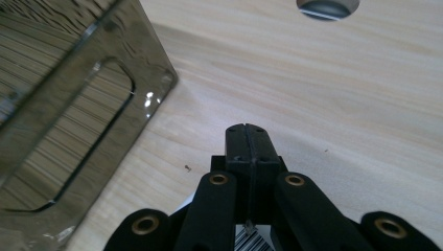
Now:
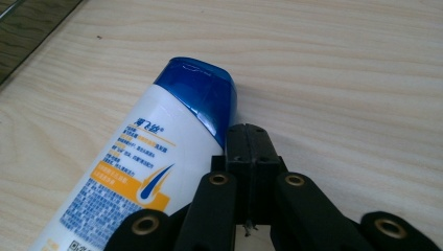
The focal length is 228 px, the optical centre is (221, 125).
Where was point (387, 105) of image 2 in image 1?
out of view
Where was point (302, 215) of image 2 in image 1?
on the gripper
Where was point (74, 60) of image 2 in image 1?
[158, 201]
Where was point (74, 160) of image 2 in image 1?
out of view
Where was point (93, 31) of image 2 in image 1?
[178, 155]
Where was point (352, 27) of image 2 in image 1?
out of view
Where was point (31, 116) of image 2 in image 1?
out of view
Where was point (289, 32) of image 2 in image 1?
out of view
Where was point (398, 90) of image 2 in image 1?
out of view
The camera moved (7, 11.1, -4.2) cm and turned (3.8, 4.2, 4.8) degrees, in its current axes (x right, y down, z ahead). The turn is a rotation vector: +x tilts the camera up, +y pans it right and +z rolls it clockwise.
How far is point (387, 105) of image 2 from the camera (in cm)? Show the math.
Match in image 1: out of view, so can't triangulate
Depth: about 12.5 cm
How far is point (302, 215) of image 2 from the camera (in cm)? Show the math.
Match in image 1: it moves with the camera, so can't triangulate
Depth: about 5.5 cm
